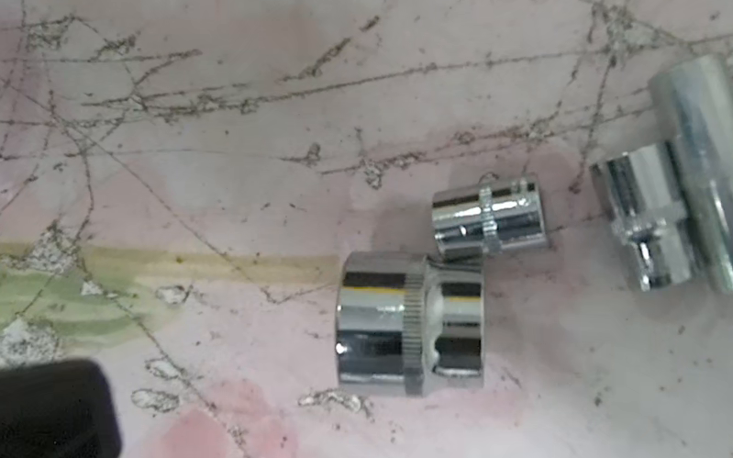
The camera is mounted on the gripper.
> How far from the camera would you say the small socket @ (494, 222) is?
14.0 cm
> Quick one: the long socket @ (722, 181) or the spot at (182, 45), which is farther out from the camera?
the spot at (182, 45)
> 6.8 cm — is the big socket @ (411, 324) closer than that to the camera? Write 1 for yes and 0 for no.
0
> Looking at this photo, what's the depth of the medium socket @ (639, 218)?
12.9 cm
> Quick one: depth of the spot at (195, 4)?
18.0 cm
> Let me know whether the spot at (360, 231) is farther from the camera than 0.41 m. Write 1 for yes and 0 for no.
0
